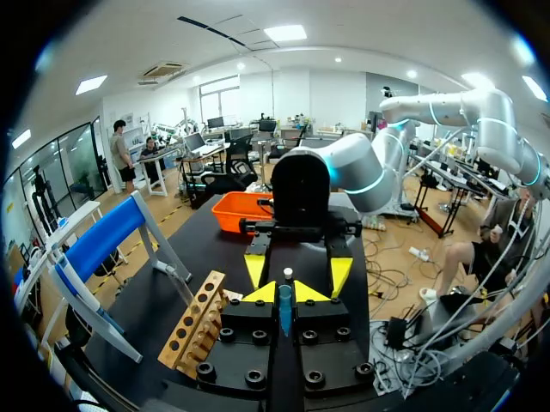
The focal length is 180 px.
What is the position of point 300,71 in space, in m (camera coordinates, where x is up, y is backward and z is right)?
(3.951, -3.873, 0.450)

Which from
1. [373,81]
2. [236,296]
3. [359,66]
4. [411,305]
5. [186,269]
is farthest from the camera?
[373,81]

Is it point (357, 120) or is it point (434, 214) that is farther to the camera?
point (357, 120)

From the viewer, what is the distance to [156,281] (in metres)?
0.425

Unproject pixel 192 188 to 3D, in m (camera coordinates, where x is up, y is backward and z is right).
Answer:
(0.383, -2.385, -1.327)

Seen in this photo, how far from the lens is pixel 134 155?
3.211 m

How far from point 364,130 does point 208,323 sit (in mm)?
5285

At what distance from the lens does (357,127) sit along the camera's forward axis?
4.416m

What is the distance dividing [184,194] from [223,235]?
8.600 feet

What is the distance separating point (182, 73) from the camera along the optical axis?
2.895m

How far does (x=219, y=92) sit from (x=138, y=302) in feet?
20.833

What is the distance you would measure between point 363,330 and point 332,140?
2.318 metres

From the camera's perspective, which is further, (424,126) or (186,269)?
(424,126)

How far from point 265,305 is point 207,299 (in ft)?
0.953

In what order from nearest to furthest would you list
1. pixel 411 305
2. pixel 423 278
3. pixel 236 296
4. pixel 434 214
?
pixel 236 296
pixel 411 305
pixel 423 278
pixel 434 214

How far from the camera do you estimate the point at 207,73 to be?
3.433 meters

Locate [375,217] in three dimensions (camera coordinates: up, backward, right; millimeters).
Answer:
(-32, -1988, 1084)

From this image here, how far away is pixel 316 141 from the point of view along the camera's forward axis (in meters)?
2.143

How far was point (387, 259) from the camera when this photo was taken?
1.461m

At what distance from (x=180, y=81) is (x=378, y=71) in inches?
211.59

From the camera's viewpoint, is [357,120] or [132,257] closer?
[132,257]

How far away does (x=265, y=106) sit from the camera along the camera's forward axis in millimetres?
4702

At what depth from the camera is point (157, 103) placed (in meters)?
3.521
